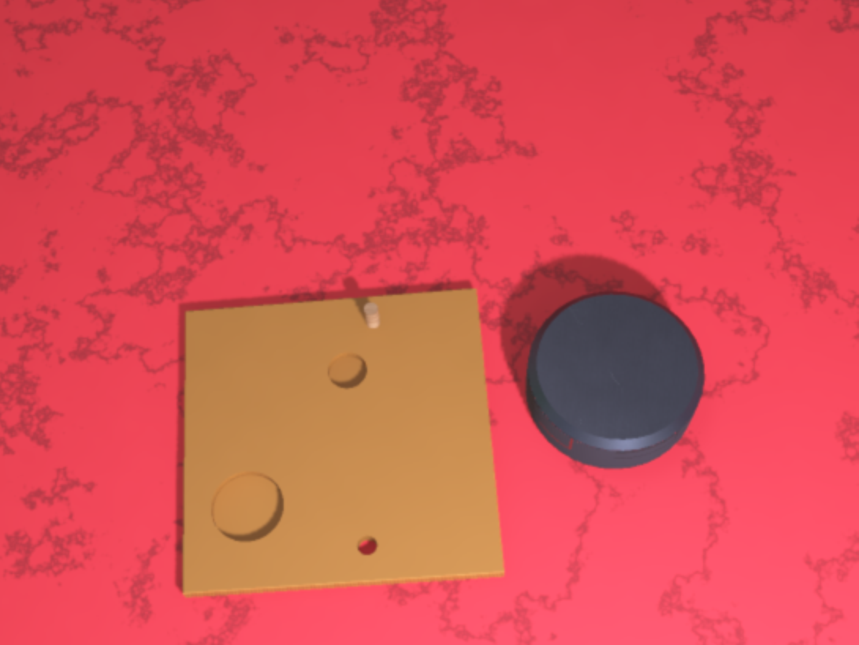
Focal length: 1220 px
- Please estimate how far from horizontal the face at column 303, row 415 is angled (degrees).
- 0 deg
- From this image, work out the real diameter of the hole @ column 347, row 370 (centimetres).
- 2 cm
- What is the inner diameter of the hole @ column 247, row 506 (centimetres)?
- 4 cm
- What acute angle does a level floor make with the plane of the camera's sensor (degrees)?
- 26 deg
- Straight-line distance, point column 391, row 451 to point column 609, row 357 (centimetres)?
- 12 cm
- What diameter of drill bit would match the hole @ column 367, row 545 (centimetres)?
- 1 cm
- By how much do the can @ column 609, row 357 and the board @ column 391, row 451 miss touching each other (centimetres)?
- 2 cm
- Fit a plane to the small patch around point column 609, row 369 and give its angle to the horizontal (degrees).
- 0 deg
